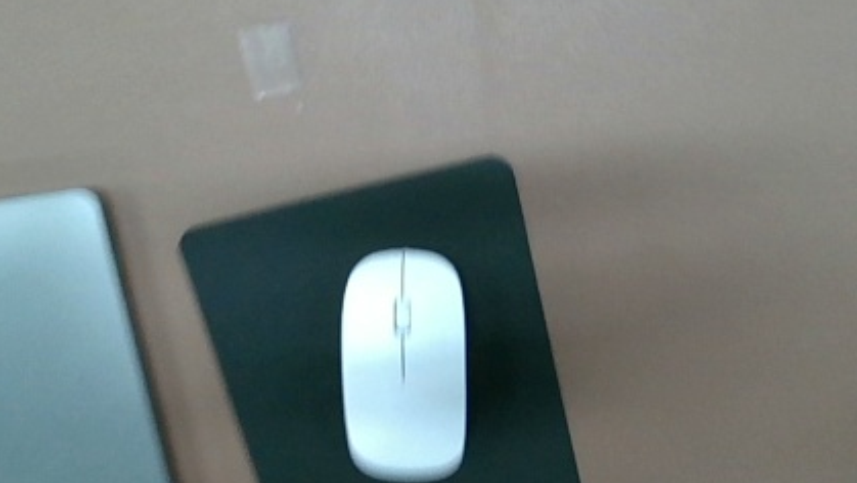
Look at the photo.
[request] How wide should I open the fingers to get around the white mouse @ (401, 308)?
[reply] Roughly 5.8 centimetres.
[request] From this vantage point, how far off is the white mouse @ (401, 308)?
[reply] Its depth is about 37.3 centimetres.
